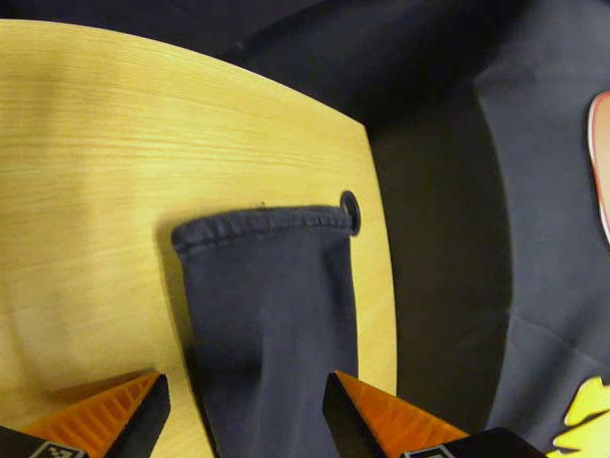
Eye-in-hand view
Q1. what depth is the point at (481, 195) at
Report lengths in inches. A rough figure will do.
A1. The depth is 13 in.

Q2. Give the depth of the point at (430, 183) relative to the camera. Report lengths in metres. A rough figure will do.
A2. About 0.38 m.

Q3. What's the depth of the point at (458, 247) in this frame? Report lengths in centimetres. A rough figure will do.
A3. It's about 35 cm away.

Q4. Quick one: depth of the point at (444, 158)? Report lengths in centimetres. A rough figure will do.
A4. It's about 36 cm away.

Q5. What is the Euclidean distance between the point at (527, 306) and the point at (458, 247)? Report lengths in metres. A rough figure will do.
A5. Close to 0.12 m.

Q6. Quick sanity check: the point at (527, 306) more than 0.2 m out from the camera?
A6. Yes.

